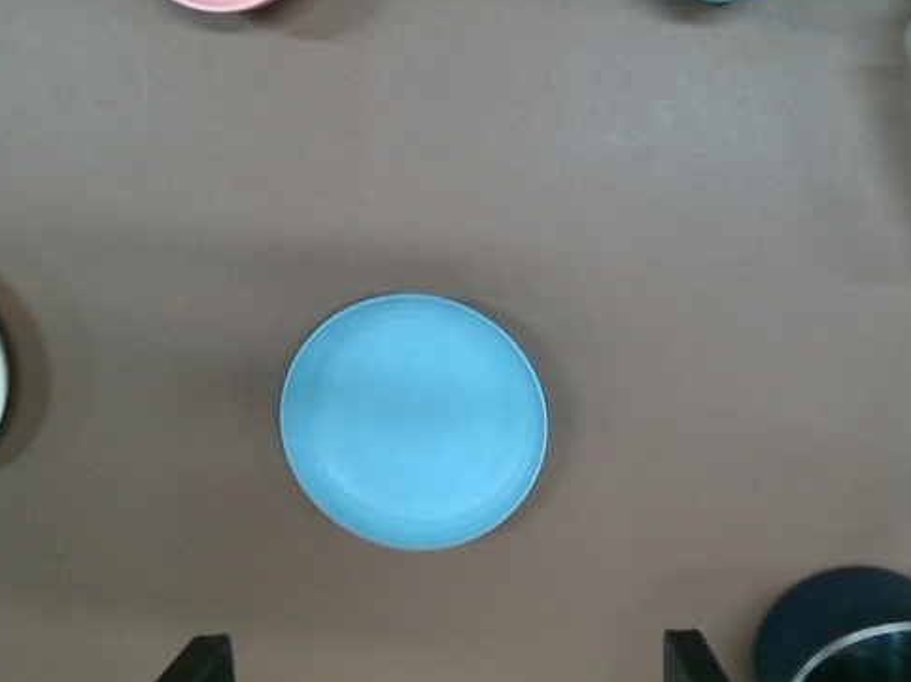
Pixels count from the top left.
1. From the camera, how far is the light blue plate in millimeters? No need to be exact. Return JSON.
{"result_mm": 559}
2. how wide is the light blue plate, more than 100 millimetres? Return JSON.
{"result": true}
